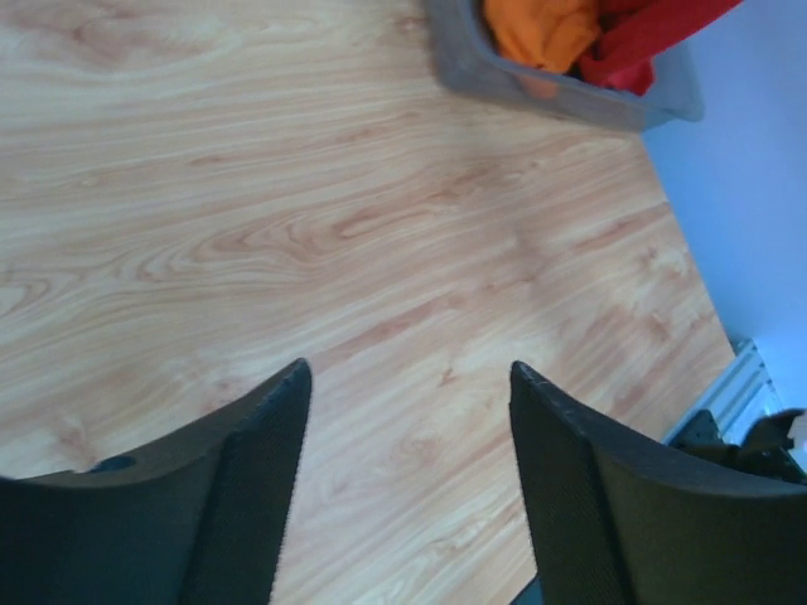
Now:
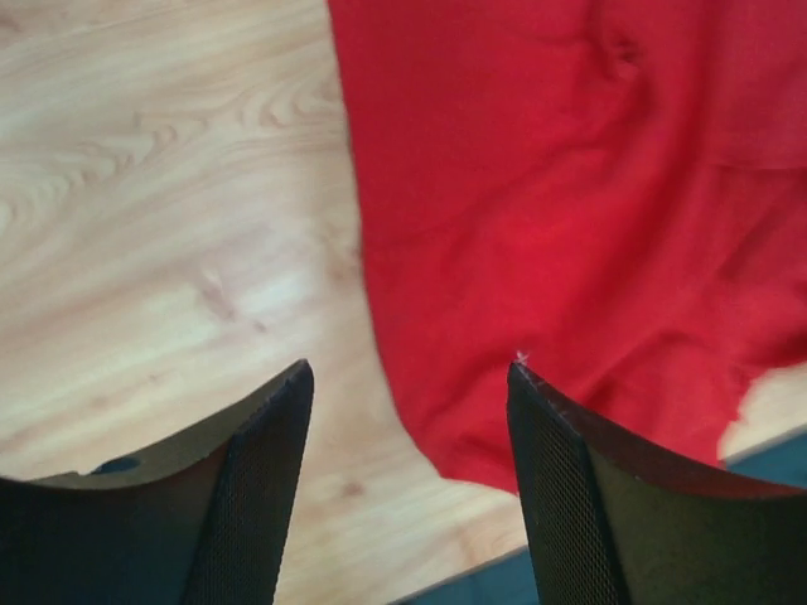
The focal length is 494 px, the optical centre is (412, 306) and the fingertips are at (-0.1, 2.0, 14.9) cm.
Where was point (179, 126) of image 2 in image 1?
[56, 280]
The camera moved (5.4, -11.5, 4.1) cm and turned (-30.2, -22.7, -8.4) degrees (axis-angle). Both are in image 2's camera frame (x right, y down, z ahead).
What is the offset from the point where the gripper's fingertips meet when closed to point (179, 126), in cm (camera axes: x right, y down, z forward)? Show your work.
Match in image 1: (56, 280)
Lens distortion: small
With the camera's turn undone = (56, 280) rotated by (30.2, 22.7, 8.4) degrees = (287, -27)
Disparity in y = -27 - 126 = -153 px
Pixels from centre = -27 - 306 = -333 px
Depth = (focal length * move down - pixels from centre * move ahead) / disparity = (494 * (-11.5) - (-333) * 4.1) / (-153) = (-5681 - (-1365.3)) / (-153) = -4315.7 / (-153) = 28.2 cm
Right of the camera ~ -13.4 cm
Down from the camera ~ -10.4 cm
From the fingertips = (right, down, depth) - fingertips = (-13.4, -10.4, 28.2) - (-0.1, 2.0, 14.9) = (-13.3, -12.4, 13.3) cm
Would the fingertips close on that exact spot? no
